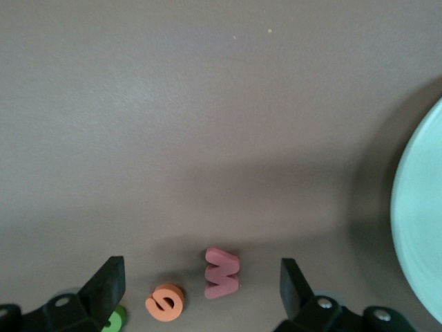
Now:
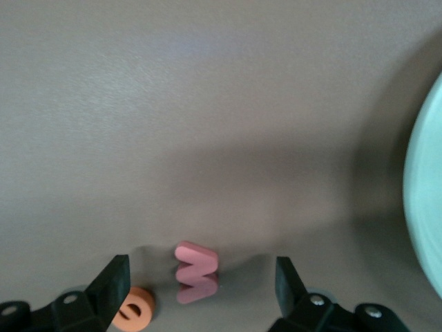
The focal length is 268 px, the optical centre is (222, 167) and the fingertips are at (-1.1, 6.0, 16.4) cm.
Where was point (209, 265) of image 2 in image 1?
[233, 267]
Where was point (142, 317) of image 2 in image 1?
[175, 309]
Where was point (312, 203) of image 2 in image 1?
[317, 213]
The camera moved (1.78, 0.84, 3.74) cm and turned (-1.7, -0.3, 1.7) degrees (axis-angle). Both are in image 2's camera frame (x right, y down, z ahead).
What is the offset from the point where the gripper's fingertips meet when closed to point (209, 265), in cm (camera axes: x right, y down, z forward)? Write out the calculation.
Same point in image 1: (233, 267)
Lens distortion: small
Without the rotation = (233, 267) rotated by (1.7, 0.3, -1.7) degrees = (237, 258)
Disparity in x = 237 - 209 = 28 px
Pixels from centre = 237 - 222 = 15 px
Depth = (focal length * move right - pixels from centre * move ahead) / disparity = (268 * 1.78 - 15 * 3.74) / 28 = (477.04 - 56.1) / 28 = 420.94 / 28 = 15.0 cm
Right of the camera = (x - centre x) * depth / focal length = (209 - 222) * 15.0 / 268 = -0.7 cm
Down from the camera = (y - centre y) * depth / focal length = (265 - 167) * 15.0 / 268 = 5.5 cm
From the fingertips = (right, down, depth) - fingertips = (-0.7, 5.5, 15.0) - (-1.1, 6.0, 16.4) = (0.4, -0.5, -1.4) cm
Between the fingers? yes
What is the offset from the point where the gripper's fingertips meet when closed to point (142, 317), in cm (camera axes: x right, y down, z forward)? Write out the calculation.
Same point in image 1: (175, 309)
Lens distortion: small
Without the rotation = (175, 309) rotated by (1.7, 0.3, -1.7) degrees = (181, 300)
Disparity in x = 181 - 142 = 39 px
Pixels from centre = 181 - 222 = -41 px
Depth = (focal length * move right - pixels from centre * move ahead) / disparity = (268 * 1.78 - (-41) * 3.74) / 39 = (477.04 - (-153.34)) / 39 = 630.38 / 39 = 16.2 cm
Right of the camera = (x - centre x) * depth / focal length = (142 - 222) * 16.2 / 268 = -4.8 cm
Down from the camera = (y - centre y) * depth / focal length = (317 - 167) * 16.2 / 268 = 9.1 cm
From the fingertips = (right, down, depth) - fingertips = (-4.8, 9.1, 16.2) - (-1.1, 6.0, 16.4) = (-3.7, 3.1, -0.2) cm
Between the fingers? no
